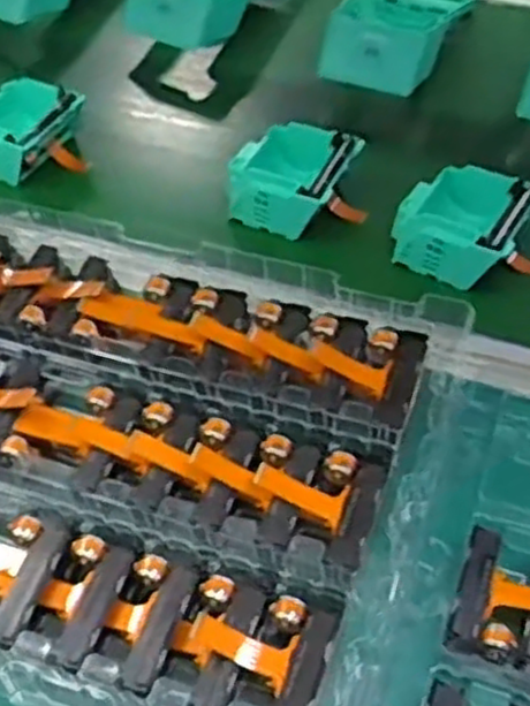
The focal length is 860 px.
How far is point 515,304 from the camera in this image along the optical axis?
1.859 ft

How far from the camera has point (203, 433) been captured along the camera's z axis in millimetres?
443

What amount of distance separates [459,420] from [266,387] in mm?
107

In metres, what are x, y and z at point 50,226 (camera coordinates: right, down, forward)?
(-0.138, -0.080, 0.560)

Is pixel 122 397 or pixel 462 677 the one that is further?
pixel 122 397

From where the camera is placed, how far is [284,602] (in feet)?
1.241

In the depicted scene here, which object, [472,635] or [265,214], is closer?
[472,635]

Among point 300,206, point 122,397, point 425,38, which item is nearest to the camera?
point 122,397

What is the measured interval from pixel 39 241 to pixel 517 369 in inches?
11.95

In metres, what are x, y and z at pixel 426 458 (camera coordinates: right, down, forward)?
(0.084, 0.055, 0.443)

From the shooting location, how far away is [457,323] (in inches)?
20.13

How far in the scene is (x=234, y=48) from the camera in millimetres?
794

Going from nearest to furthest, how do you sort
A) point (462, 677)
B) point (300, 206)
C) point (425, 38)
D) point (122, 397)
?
point (462, 677) < point (122, 397) < point (300, 206) < point (425, 38)

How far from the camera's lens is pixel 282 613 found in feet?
1.232

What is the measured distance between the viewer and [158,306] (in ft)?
1.640

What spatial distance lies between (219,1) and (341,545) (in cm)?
54.2

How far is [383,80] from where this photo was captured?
0.703 metres

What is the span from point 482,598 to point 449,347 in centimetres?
16.1

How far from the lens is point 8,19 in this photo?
793mm

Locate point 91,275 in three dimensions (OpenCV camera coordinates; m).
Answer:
(-0.103, -0.045, 0.518)

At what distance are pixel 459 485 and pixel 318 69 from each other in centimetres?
42.0

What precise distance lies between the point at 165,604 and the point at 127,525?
45mm
